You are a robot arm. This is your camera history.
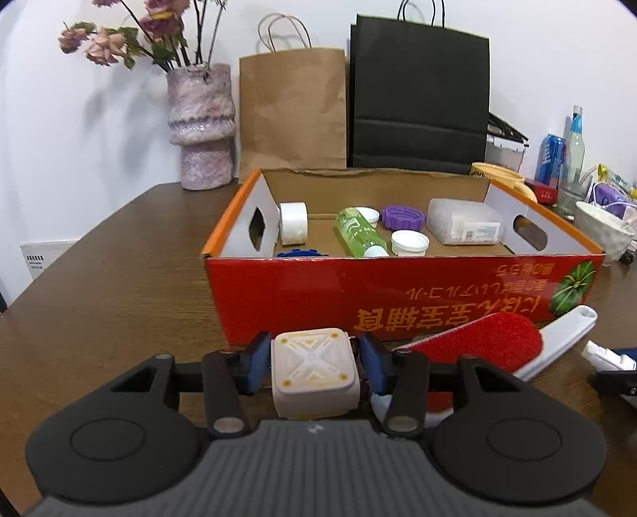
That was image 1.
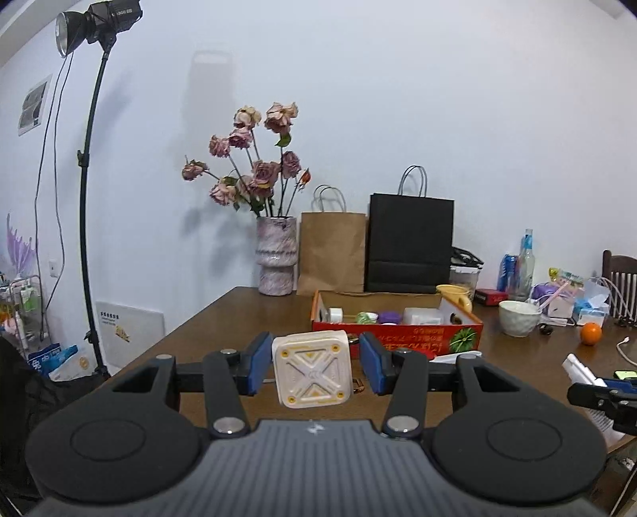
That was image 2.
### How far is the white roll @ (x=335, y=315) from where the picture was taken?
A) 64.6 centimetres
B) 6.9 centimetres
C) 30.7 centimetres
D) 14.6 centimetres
A)

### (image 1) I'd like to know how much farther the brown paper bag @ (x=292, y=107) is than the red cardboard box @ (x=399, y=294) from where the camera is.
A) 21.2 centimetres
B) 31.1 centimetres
B)

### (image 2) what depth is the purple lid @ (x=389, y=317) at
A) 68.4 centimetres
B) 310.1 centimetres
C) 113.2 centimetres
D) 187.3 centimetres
A)

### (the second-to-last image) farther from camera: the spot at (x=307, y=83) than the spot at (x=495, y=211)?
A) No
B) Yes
B)

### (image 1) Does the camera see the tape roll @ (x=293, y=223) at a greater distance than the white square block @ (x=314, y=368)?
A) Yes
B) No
A)

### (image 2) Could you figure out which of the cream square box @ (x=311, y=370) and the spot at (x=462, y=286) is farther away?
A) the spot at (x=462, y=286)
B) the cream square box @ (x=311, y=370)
A)

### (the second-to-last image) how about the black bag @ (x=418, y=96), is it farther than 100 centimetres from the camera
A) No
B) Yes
A)

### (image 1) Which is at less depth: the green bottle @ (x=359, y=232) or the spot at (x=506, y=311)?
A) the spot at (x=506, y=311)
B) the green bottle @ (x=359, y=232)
A)

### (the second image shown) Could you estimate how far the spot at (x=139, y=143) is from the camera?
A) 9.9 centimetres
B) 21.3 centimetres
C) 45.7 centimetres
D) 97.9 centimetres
D)

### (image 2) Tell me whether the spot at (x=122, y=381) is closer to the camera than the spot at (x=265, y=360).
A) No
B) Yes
B)

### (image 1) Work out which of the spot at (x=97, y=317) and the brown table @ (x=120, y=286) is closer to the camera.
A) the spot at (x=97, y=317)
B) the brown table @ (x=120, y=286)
A)

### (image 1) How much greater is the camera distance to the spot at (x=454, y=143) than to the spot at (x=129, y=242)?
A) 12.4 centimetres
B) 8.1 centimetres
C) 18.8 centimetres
A)

